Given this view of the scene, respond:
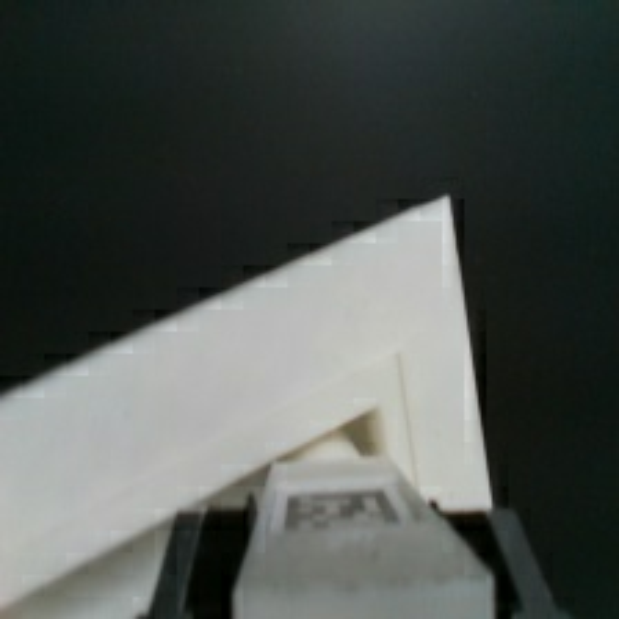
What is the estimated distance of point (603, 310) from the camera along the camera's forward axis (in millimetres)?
160

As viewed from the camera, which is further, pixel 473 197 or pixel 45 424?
pixel 473 197

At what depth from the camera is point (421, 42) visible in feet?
0.483

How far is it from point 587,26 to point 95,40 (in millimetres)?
166

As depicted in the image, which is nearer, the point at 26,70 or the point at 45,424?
the point at 45,424

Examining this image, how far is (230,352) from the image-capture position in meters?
0.112

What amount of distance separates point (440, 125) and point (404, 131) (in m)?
0.013

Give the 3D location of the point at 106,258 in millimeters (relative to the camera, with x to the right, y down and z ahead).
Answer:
(-64, -8, 134)

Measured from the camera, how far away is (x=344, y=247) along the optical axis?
4.55 inches

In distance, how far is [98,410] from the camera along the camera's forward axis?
4.23 inches

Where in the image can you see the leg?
(338, 515)

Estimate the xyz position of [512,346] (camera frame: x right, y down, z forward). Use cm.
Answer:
(7.0, 0.8, 15.5)

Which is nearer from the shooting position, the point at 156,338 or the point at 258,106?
the point at 156,338

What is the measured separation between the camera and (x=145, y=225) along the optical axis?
13.6 cm

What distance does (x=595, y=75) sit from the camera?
0.157 meters

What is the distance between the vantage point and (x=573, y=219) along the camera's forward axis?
0.516ft

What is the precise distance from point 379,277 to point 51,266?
0.321ft

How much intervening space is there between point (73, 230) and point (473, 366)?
0.133 metres
